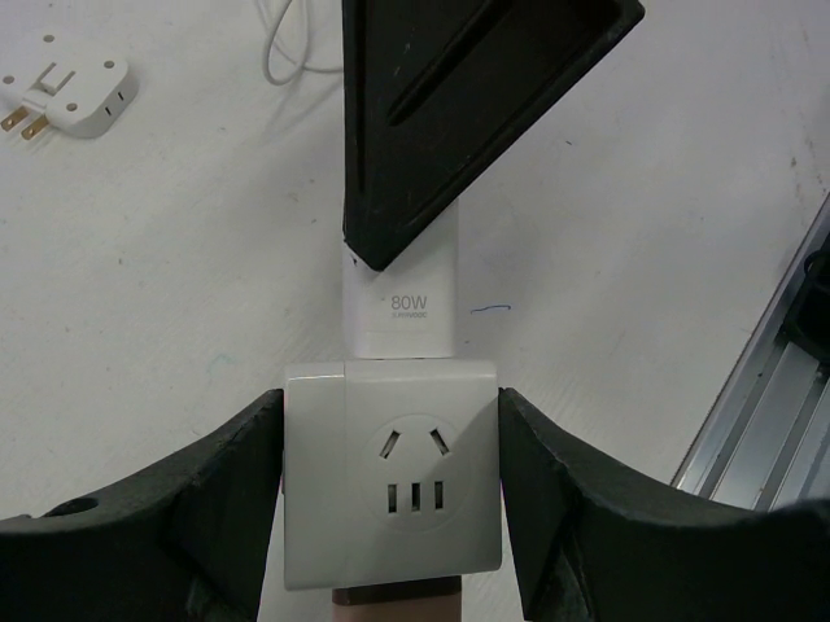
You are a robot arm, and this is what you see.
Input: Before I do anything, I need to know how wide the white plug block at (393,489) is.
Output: 2.2 inches.
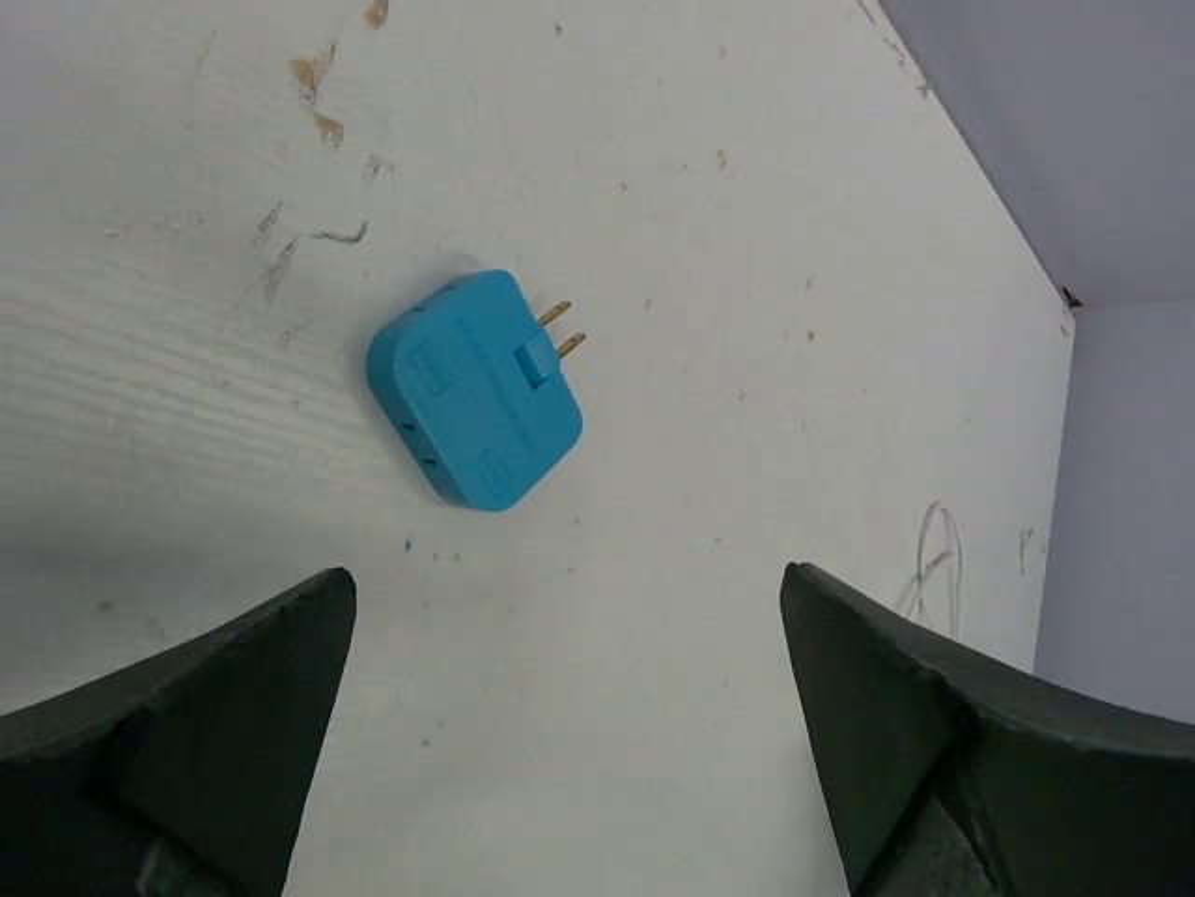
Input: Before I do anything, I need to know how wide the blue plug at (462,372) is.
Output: 2.3 inches.
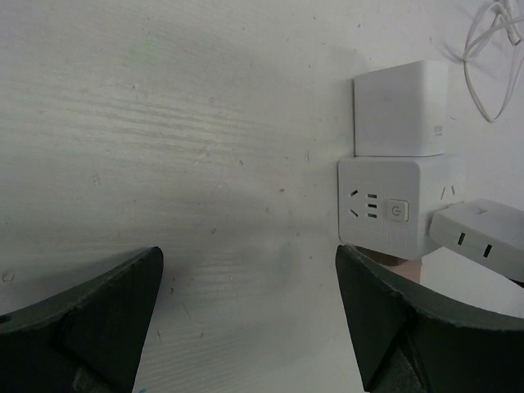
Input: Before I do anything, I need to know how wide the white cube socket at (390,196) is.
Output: 2.5 inches.
